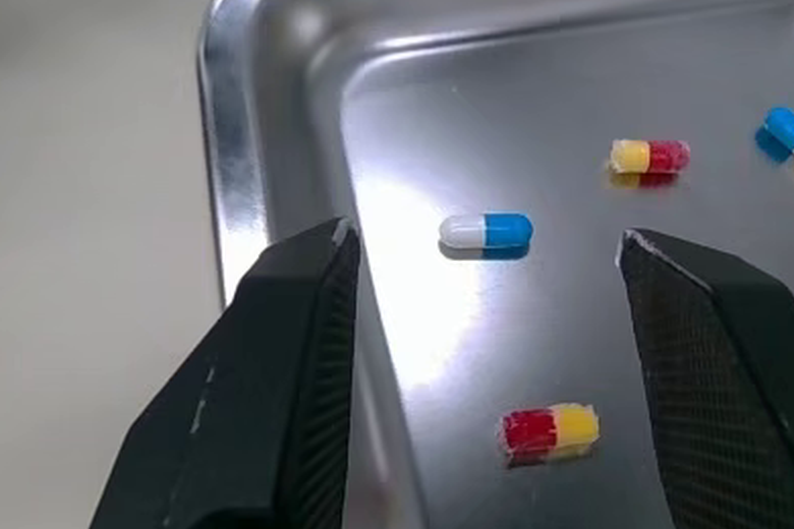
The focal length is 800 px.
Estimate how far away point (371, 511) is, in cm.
15.0
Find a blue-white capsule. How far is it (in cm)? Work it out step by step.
Position in the image: (491, 230)
Edges: (440, 231), (532, 231)
Span in the image = 532 - 440 = 92 px
Physical span: about 2.1 cm
Distance from the camera = focal length * physical span / span in the image = 800 * 2.1 / 92 = 18.3 cm
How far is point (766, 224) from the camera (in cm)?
19.9
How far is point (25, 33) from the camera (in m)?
0.217
